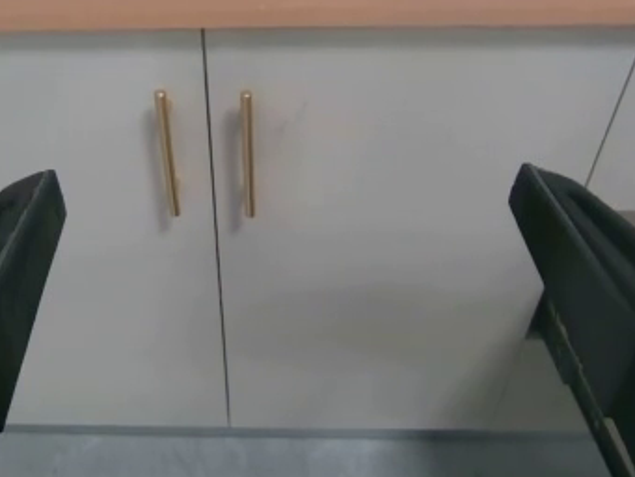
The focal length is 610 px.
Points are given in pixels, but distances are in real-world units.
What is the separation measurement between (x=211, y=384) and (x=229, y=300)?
17.6 cm

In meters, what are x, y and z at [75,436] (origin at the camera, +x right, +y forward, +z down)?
(-0.405, 0.990, 0.332)

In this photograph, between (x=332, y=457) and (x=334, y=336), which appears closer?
(x=334, y=336)

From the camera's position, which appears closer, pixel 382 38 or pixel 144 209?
pixel 382 38

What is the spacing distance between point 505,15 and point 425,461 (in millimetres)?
735

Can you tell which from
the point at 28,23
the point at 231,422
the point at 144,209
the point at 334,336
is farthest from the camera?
the point at 231,422

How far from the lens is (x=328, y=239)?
0.666 m

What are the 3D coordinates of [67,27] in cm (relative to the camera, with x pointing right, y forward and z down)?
(-20.5, 47.3, -17.4)

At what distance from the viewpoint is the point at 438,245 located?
682 millimetres

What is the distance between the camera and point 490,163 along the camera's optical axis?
0.611 metres

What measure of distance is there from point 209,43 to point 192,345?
41.3cm

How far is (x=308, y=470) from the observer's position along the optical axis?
3.235ft

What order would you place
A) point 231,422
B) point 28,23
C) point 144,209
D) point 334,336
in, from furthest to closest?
point 231,422
point 334,336
point 144,209
point 28,23

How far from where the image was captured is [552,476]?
1.010 meters

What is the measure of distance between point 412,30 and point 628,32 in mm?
180

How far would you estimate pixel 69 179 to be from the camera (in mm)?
584

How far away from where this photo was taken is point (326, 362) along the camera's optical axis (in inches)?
32.11

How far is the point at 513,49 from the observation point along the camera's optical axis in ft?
1.738

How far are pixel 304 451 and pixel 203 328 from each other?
1.186ft

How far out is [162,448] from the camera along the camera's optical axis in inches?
39.04

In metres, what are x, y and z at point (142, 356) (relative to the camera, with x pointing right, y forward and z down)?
(-0.231, 0.787, 0.155)

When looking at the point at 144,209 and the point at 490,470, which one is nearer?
the point at 144,209

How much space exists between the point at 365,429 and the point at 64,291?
55.1 centimetres
